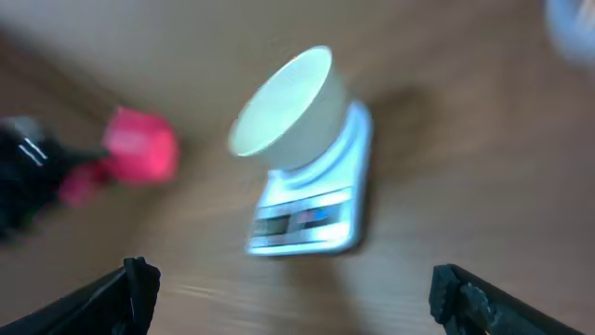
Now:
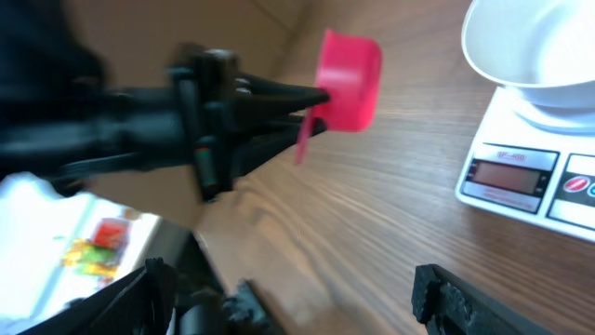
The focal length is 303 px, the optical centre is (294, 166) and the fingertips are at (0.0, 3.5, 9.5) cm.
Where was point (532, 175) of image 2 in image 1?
[286, 219]
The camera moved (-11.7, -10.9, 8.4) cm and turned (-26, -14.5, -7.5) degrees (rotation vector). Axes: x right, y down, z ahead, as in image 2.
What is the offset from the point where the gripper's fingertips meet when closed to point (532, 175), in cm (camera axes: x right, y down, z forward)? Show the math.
Match in image 1: (286, 219)
Lens distortion: small
Without the rotation = (286, 219) rotated by (26, 14.5, 7.5) degrees = (368, 82)
Parallax in x = 368 − 532 = -164 px
Pixels from centre = 368 − 294 = 74 px
Depth = (focal length × move right − pixels from centre × move ahead) ÷ parallax = (303 × (-11.7) − 74 × 8.4) ÷ (-164) = (-3545.1 − 621.6) ÷ (-164) = -4166.7 ÷ (-164) = 25.4 cm
Right of the camera ≈ 20.3 cm
Down from the camera ≈ 0.7 cm
Offset = (right, down, depth) − fingertips = (20.3, 0.7, 25.4) − (0.0, 3.5, 9.5) = (20.3, -2.8, 15.9) cm
Between the fingers? no
